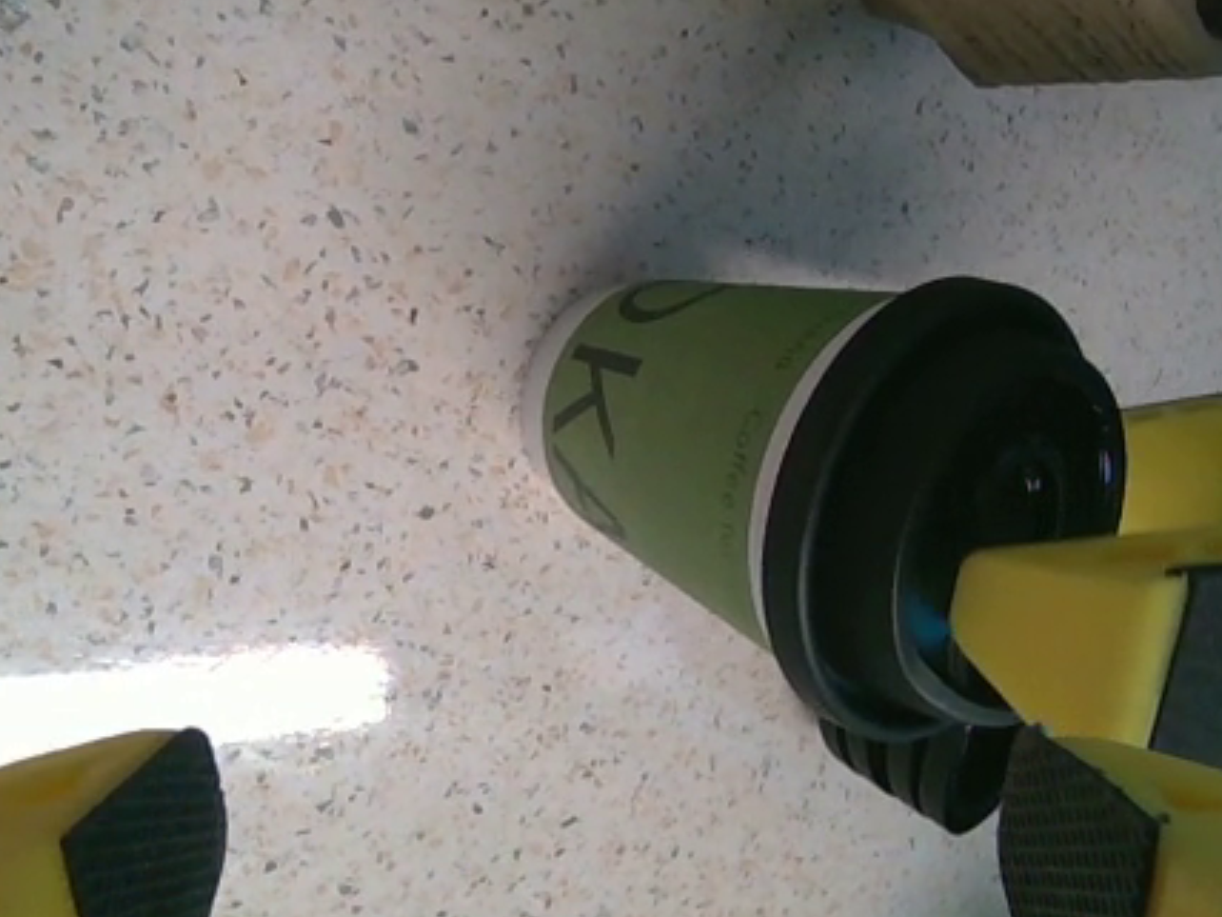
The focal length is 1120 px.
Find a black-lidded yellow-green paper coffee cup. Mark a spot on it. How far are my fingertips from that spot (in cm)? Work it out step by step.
Where the fingertips would meet: at (611, 789), depth ≈ 9.3 cm
Black-lidded yellow-green paper coffee cup: at (803, 452), depth ≈ 18.8 cm
Ahead = object depth - fingertip depth = 18.8 - 9.3 = 9.5 cm
Right of the fingertips ≈ 3.4 cm
Down from the fingertips ≈ -2.2 cm
Total distance = √(ahead² + right² + down²) = √(9.5² + 3.4² + (-2.2)²) = 10.3 cm
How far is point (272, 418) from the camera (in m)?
0.241
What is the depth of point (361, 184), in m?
0.242
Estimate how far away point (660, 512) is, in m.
0.222
